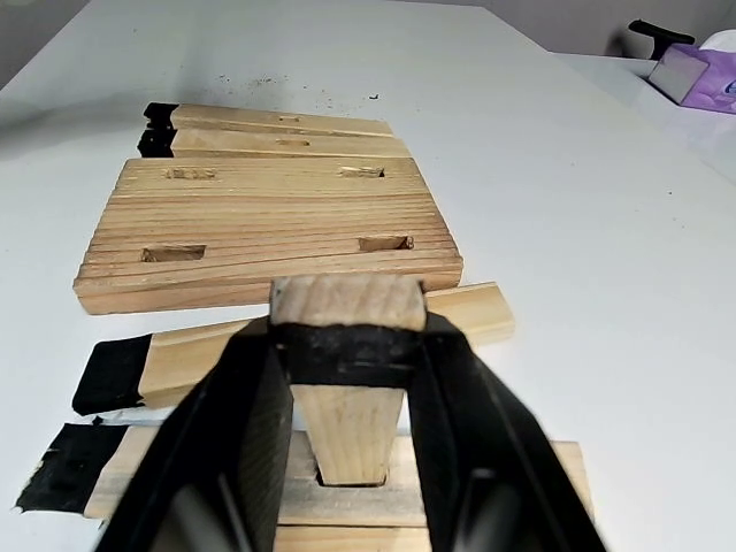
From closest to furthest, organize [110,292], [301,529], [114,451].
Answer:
[301,529]
[114,451]
[110,292]

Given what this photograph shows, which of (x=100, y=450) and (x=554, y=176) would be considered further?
(x=554, y=176)

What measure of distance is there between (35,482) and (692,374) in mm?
355

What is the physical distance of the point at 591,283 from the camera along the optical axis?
0.26m

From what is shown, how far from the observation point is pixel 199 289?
0.21 metres

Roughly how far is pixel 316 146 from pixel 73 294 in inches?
8.36

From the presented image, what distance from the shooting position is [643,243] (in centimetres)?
29.2

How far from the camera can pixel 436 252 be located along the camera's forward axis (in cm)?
23.2

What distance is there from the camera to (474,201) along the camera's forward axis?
31.0 centimetres

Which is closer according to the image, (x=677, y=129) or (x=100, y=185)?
(x=100, y=185)

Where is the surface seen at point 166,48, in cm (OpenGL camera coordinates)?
(-26.1, 33.3, -46.9)

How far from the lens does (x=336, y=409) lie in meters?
0.09

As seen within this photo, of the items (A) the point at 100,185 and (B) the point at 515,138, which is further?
(B) the point at 515,138

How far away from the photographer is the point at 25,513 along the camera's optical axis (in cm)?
14.2

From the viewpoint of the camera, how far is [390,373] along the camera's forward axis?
78 mm

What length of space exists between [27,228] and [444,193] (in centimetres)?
32.1

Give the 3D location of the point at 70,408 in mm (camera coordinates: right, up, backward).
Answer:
(-143, -56, -172)

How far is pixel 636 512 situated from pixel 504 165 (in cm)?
30.0

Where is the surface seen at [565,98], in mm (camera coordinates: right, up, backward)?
(278, 268, -474)

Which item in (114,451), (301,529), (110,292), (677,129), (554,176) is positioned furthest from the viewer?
(677,129)

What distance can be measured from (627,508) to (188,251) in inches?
10.75

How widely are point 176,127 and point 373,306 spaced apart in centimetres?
32.4

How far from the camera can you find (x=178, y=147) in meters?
0.29
